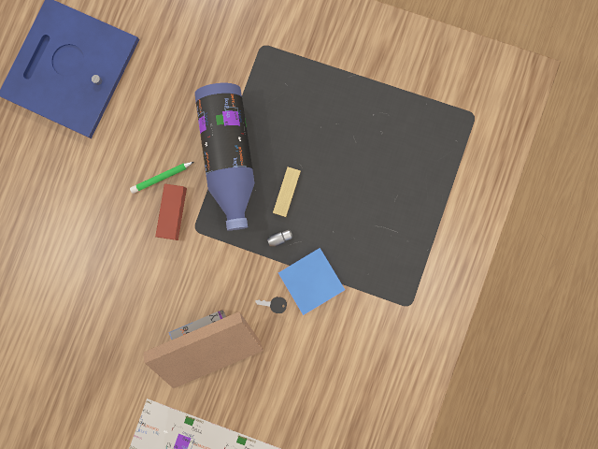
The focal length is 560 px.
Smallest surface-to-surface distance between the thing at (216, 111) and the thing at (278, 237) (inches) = 1.4
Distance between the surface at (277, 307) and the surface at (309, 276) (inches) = 2.6
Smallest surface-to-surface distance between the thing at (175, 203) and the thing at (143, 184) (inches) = 0.4
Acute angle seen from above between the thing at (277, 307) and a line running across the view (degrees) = 9
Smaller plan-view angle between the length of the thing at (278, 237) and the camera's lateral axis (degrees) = 21
